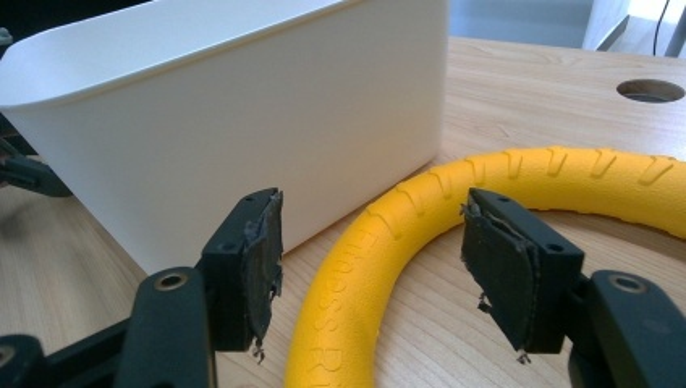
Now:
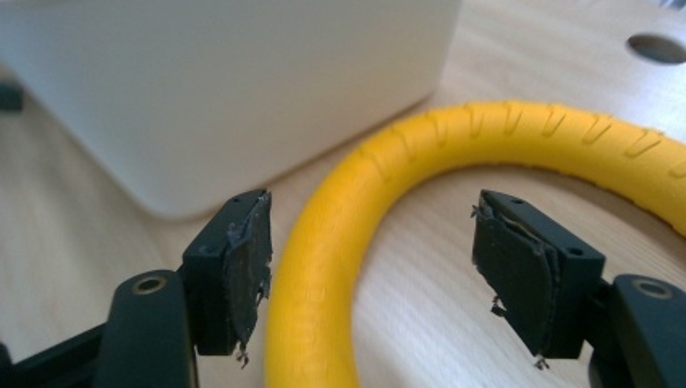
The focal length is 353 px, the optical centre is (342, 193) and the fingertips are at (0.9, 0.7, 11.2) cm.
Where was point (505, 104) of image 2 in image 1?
[504, 152]
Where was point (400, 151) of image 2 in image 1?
[407, 207]
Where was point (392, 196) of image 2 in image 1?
[405, 253]
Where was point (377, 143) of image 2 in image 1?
[384, 202]
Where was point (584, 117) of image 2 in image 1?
[587, 153]
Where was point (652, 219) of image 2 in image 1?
out of view
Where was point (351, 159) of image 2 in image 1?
[360, 219]
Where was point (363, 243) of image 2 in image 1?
[382, 299]
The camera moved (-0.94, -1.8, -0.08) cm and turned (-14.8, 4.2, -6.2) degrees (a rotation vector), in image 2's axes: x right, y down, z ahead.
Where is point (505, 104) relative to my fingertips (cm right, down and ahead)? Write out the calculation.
Match in image 1: (504, 152)
Lens distortion: small
Without the rotation = (504, 152) rotated by (14.8, -4.2, 6.2) degrees = (491, 75)
Shift in y = 75 - 104 = -29 px
Pixels from centre = 75 - 193 = -118 px
Depth = (focal length * move down - pixels from centre * move ahead) / shift = (353 * (-1.8) - (-118) * (-0.08)) / (-29) = (-635.4 - 9.44) / (-29) = -644.84 / (-29) = 22.2 cm
Right of the camera = (x - centre x) * depth / focal length = (505 - 342) * 22.2 / 353 = 10.3 cm
Down from the camera = (y - centre y) * depth / focal length = (104 - 193) * 22.2 / 353 = -5.6 cm
From the fingertips = (right, down, depth) - fingertips = (10.3, -5.6, 22.2) - (0.9, 0.7, 11.2) = (9.4, -6.3, 11.0) cm
Would closing now pinch that exact spot? no
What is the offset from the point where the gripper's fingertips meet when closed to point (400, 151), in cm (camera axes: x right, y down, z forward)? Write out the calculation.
Match in image 1: (407, 207)
Lens distortion: small
Without the rotation = (407, 207) rotated by (14.8, -4.2, 6.2) degrees = (385, 121)
Shift in y = 121 - 151 = -30 px
Pixels from centre = 121 - 193 = -72 px
Depth = (focal length * move down - pixels from centre * move ahead) / shift = (353 * (-1.8) - (-72) * (-0.08)) / (-30) = (-635.4 - 5.76) / (-30) = -641.16 / (-30) = 21.4 cm
Right of the camera = (x - centre x) * depth / focal length = (400 - 342) * 21.4 / 353 = 3.5 cm
Down from the camera = (y - centre y) * depth / focal length = (151 - 193) * 21.4 / 353 = -2.5 cm
From the fingertips = (right, down, depth) - fingertips = (3.5, -2.5, 21.4) - (0.9, 0.7, 11.2) = (2.6, -3.2, 10.2) cm
Would closing now pinch that exact spot? no
